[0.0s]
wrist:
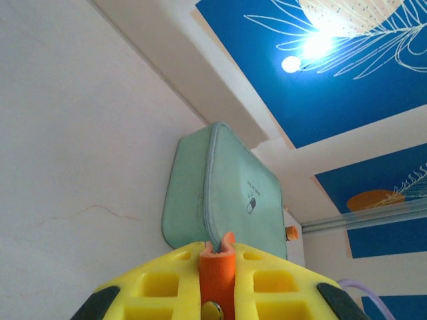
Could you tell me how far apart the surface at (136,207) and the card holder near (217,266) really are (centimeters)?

32 cm

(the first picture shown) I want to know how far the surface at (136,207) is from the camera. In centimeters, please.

37 cm

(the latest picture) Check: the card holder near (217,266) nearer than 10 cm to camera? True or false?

true

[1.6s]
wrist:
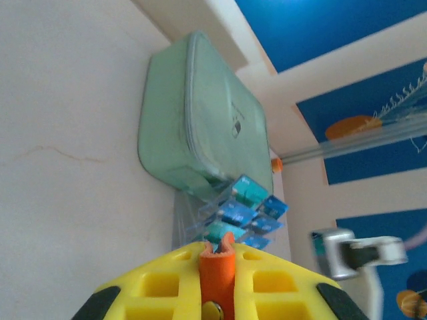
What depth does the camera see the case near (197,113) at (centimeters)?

33 cm

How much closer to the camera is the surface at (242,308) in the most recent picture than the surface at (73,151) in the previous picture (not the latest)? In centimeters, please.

27 cm

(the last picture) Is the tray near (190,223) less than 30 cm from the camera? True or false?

false

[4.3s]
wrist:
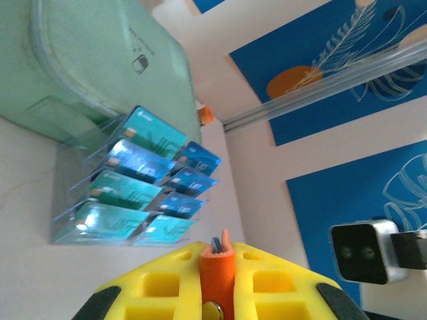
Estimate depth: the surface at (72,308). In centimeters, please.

24 cm

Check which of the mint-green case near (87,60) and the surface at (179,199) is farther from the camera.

the surface at (179,199)

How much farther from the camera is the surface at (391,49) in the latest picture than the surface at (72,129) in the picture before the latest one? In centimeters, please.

42 cm

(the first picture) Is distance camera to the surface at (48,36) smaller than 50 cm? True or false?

true

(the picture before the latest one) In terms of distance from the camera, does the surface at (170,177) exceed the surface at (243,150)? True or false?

false

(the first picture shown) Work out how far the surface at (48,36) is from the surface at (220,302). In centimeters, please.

40 cm

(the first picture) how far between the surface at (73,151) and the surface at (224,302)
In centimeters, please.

31 cm

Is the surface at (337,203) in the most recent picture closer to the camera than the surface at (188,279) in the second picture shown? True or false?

false

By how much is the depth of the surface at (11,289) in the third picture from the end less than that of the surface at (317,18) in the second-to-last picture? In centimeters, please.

25 cm

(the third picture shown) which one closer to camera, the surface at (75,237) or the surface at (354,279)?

the surface at (354,279)

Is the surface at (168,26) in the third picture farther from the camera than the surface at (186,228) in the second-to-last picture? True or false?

true

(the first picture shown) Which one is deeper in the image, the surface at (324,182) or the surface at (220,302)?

the surface at (324,182)

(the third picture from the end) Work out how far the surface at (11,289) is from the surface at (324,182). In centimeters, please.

74 cm

